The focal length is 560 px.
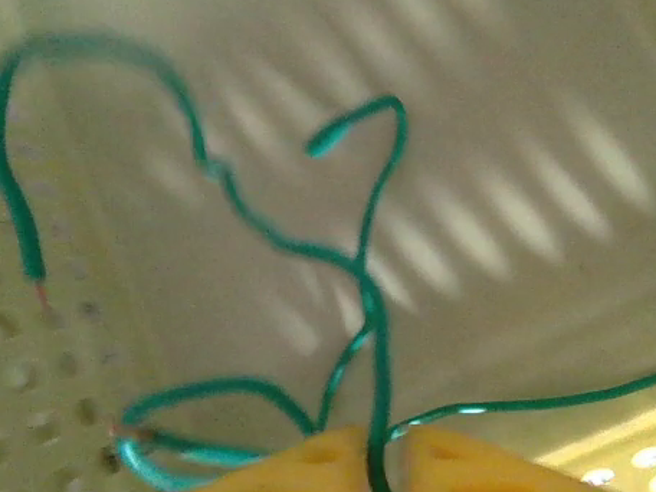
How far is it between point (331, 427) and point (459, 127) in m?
0.103

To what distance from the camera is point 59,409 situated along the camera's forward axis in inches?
6.18

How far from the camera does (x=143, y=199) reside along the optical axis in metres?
0.201

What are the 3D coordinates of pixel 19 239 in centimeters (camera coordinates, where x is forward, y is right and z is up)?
(17.2, -9.0, 0.2)

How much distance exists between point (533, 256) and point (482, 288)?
1.8 centimetres

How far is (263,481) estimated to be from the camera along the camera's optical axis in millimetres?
73

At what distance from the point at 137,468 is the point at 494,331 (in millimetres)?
110

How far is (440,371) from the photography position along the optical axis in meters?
0.171

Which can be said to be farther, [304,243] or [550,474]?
[304,243]

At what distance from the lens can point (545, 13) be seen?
16.4cm

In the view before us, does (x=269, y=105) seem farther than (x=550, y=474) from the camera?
Yes

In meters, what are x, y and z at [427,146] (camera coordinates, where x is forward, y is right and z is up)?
(0.174, 0.031, 0.031)

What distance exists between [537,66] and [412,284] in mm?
76

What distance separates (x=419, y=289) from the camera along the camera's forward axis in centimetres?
17.4

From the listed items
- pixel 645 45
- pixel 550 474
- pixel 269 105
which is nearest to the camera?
pixel 550 474

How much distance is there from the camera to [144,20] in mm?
202

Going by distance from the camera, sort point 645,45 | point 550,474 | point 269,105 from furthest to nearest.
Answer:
1. point 269,105
2. point 645,45
3. point 550,474

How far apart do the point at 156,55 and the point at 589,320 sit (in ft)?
0.552

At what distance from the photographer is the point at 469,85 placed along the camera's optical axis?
0.558 ft

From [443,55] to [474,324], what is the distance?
0.084m

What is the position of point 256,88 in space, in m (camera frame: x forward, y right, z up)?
(0.190, -0.024, 0.053)

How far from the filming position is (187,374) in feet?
0.640

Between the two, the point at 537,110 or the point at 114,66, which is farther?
the point at 114,66
